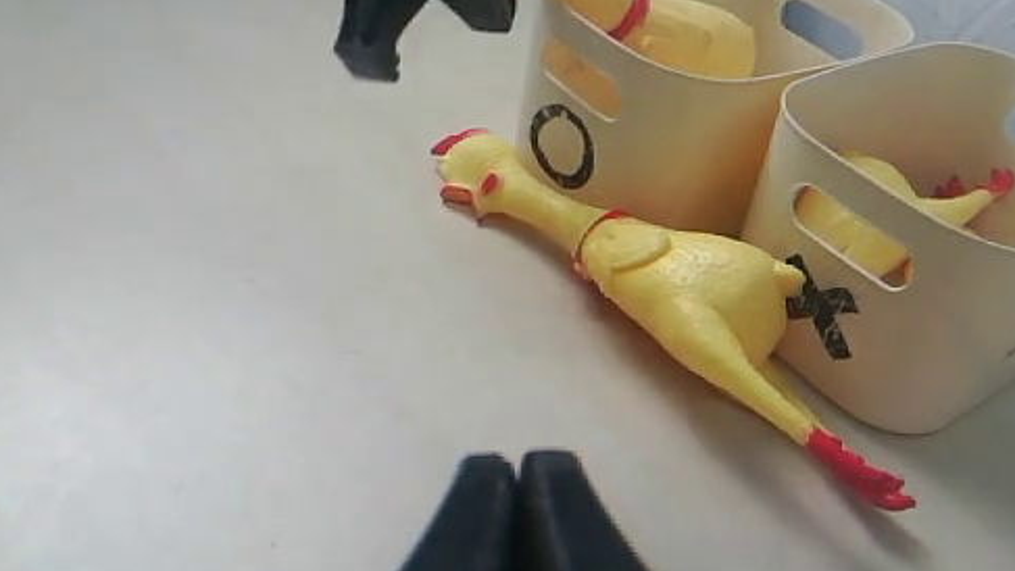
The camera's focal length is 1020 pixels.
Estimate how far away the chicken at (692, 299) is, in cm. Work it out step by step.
Real size ≈ 7.2 cm
Edge pixels: (661, 343), (735, 240)
Size in pixels = sqrt((735 - 661)^2 + (343 - 240)^2) = 127 px
Distance = focal length * real size / size in pixels = 1020 * 7.2 / 127 = 57.8 cm
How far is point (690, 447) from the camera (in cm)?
54.7
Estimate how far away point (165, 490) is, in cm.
47.1
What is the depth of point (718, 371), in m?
0.53
